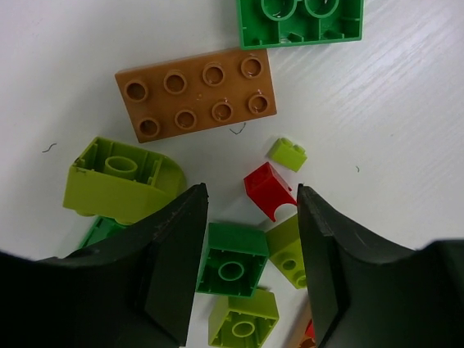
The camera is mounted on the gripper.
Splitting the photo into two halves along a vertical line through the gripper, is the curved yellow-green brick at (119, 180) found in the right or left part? left
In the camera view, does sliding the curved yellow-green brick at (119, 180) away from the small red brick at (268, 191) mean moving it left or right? left
